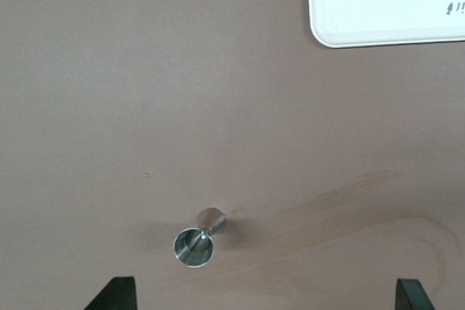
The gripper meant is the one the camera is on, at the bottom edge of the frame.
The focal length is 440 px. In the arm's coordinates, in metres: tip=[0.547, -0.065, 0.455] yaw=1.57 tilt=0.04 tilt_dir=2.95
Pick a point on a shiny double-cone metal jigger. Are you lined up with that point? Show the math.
Shiny double-cone metal jigger: pixel (192, 244)
Where the gripper would land: (284, 166)
Gap right in the image ≈ -0.121 m
Gap up in the image ≈ -0.095 m
Image right, in the arm's axes = (cos(yaw), sin(yaw)) = (cos(1.57), sin(1.57)) = (0.001, 1.000)
Image up, in the arm's axes = (-sin(yaw), cos(yaw)) = (-1.000, 0.001)
Move = gap right * image right + gap up * image up = -0.121 * (0.001, 1.000) + (-0.095) * (-1.000, 0.001) = (0.095, -0.121) m
New position = tip + move = (0.547, -0.065) + (0.095, -0.121) = (0.642, -0.186) m
Distance to move = sqrt(0.095^2 + (-0.121)^2) = 0.154 m
Lined up (within 0.02 m)? 0.154 >= 0.02, so no
